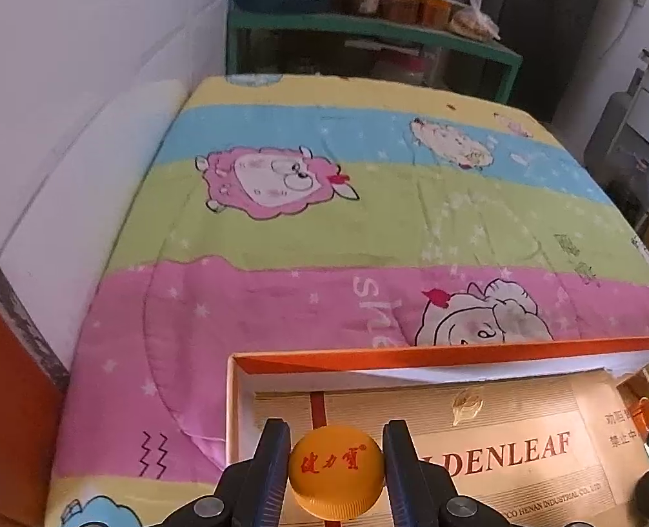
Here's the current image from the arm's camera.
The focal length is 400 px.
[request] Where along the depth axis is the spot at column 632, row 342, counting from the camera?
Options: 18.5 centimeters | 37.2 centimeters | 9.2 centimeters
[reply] 18.5 centimeters
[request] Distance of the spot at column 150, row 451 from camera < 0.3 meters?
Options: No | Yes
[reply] Yes
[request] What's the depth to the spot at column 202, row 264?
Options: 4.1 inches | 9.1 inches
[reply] 9.1 inches
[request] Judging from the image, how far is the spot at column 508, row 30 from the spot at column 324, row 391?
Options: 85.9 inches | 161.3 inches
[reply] 85.9 inches
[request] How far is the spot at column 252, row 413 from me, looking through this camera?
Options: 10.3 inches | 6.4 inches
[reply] 6.4 inches
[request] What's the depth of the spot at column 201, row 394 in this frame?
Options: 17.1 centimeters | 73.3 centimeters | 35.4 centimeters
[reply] 17.1 centimeters
